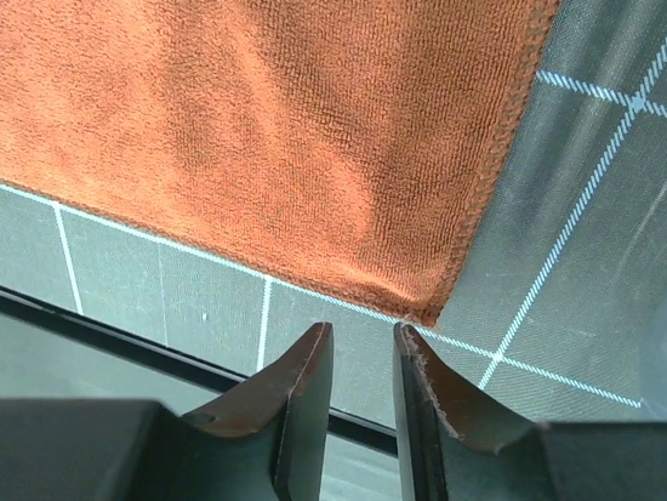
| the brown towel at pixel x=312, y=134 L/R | Left. |
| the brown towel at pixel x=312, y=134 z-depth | 0.17 m. |
